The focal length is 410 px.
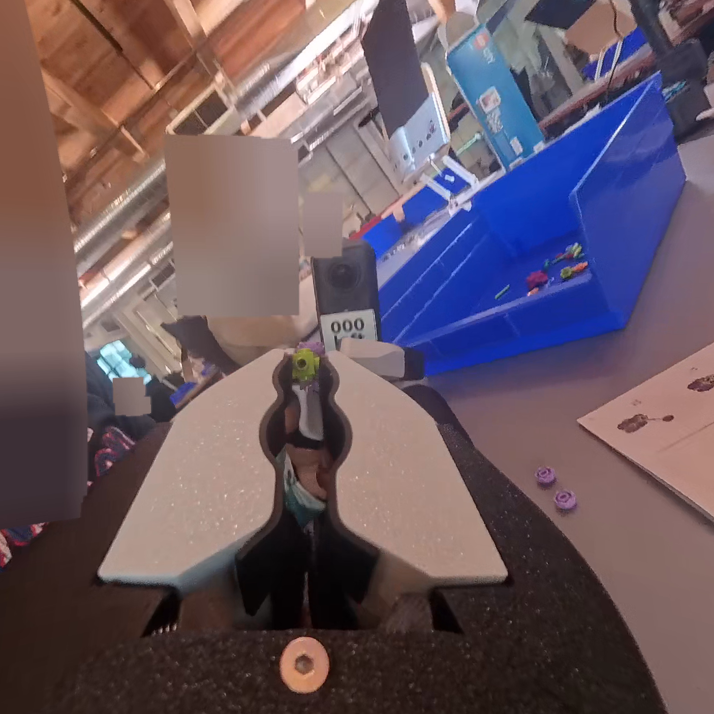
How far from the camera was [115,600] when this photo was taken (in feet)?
0.177

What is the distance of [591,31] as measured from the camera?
248.3 cm

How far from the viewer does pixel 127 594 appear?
0.055m

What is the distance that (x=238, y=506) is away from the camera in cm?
7.1

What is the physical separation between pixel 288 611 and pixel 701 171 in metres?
0.544

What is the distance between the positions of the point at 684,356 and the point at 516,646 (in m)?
0.251

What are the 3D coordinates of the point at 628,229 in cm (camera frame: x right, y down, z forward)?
(19.0, -8.8, 32.5)

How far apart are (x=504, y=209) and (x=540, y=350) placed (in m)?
0.288

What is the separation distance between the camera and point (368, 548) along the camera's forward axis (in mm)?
67

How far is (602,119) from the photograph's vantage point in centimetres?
47.0

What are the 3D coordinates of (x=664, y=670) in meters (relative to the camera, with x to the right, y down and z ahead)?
(0.095, 0.100, 0.135)

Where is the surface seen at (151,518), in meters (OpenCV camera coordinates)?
(-0.037, 0.029, 0.067)

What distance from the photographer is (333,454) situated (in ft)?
0.353

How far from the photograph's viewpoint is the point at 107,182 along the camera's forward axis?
14.666ft

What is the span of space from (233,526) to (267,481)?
11 mm

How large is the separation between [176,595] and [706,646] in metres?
0.165

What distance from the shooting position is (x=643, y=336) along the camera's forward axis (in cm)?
28.7
